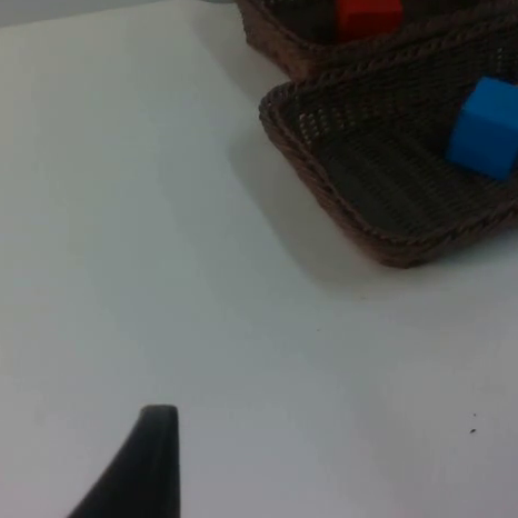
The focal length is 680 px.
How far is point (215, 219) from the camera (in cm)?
54.0
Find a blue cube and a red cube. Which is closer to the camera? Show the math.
Blue cube: pixel (498, 115), depth ≈ 50.6 cm
Red cube: pixel (370, 11), depth ≈ 59.3 cm
Compare the depths: 50.6 < 59.3
Closer to the camera: blue cube
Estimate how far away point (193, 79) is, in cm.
65.9
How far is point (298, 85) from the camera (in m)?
0.543
